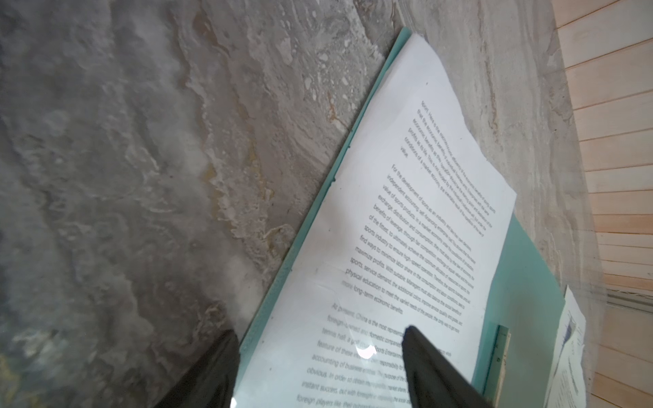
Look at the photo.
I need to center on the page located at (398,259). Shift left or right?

right

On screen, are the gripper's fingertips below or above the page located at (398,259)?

below

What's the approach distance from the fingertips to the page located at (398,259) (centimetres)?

5.9 cm

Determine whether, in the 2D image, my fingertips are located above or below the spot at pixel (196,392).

above

